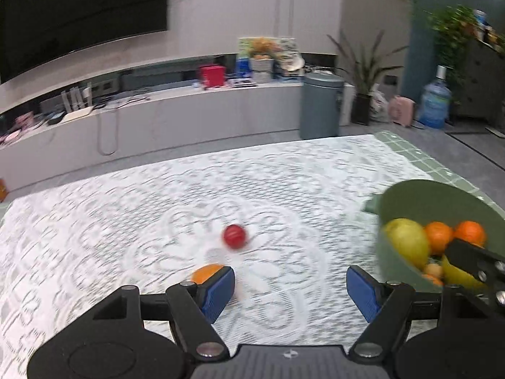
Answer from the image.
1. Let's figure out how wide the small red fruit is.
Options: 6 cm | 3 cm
3 cm
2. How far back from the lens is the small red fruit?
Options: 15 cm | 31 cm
31 cm
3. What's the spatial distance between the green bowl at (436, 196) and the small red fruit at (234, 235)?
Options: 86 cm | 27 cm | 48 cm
27 cm
